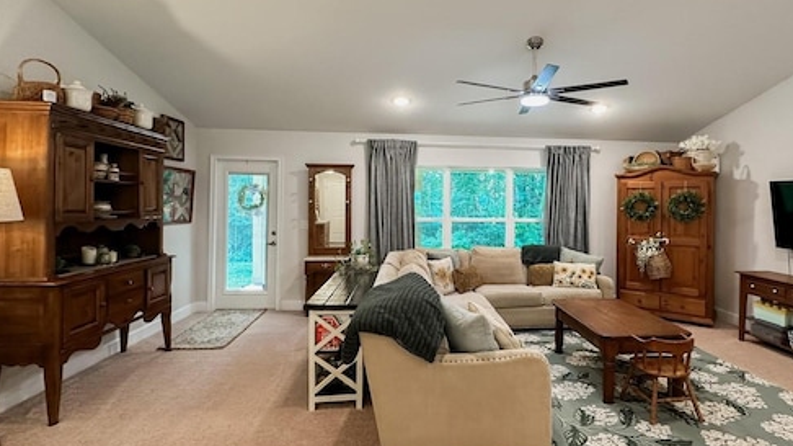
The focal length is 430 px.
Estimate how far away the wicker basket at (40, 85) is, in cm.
275.0
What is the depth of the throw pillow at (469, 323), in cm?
244.1
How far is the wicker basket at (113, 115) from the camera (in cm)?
325.4
